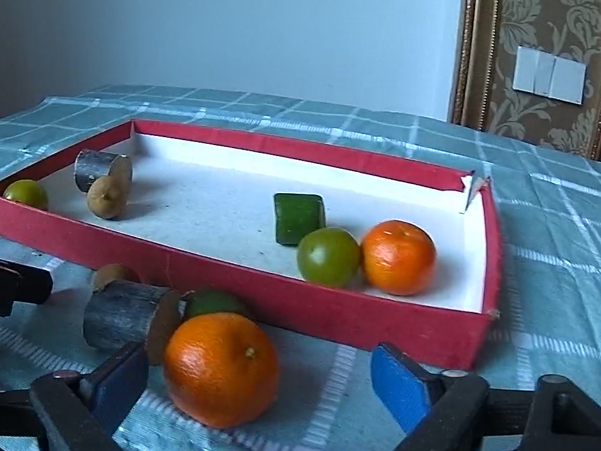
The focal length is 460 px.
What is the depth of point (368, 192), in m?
0.361
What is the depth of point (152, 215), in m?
0.317
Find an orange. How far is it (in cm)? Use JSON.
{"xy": [221, 361], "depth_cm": 15.2}
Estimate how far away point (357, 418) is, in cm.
17.3
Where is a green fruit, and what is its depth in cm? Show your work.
Pixel: (330, 256)
Opposite edges: (297, 257), (360, 257)
Apparent size = 360 - 297 = 63 px
True size ~ 3.4 cm
Distance = focal length * true size / apparent size = 460 * 3.4 / 63 = 24.8 cm
